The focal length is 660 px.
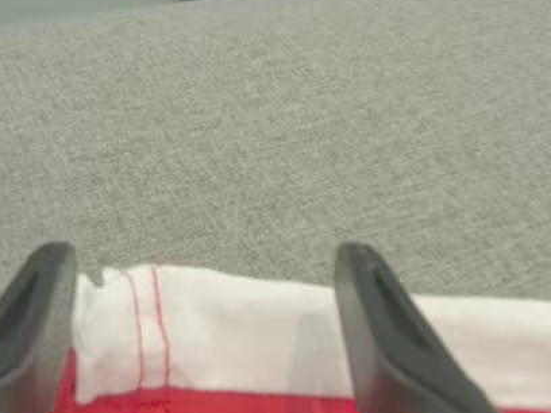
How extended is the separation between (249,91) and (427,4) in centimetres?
10.5

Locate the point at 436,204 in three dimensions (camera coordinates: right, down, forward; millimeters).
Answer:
(42, -1, 186)

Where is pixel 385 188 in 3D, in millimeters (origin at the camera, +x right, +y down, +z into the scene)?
(29, -5, 187)

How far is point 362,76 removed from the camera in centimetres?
22.9

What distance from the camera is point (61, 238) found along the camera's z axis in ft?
0.493

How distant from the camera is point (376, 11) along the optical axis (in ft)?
0.871

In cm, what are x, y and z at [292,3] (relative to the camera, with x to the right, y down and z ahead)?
(0.5, -7.8, 25.8)

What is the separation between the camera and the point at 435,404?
0.261ft

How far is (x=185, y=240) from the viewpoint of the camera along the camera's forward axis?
6.21 inches

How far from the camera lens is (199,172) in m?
0.177

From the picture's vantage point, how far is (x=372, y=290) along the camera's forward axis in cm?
9.8

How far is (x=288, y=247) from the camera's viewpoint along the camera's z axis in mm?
163

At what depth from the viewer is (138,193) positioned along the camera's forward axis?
0.547 feet
